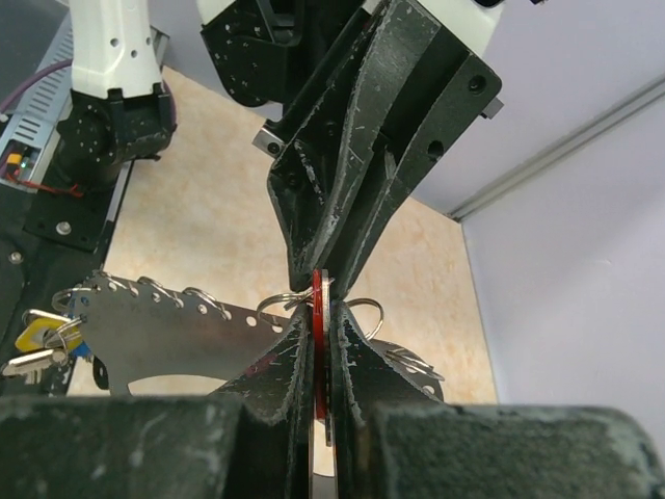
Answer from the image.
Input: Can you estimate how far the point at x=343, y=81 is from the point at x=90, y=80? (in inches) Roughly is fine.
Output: Close to 12 inches.
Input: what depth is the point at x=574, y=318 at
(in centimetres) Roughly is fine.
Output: Looks like 79 centimetres.
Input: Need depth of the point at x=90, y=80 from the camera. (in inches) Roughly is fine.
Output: About 16 inches from the camera.
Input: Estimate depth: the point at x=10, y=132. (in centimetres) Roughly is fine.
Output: Close to 49 centimetres.
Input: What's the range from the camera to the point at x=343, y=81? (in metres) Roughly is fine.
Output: The camera is 0.19 metres from the point at x=343, y=81.
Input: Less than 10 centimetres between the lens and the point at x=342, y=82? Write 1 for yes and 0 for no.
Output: 0
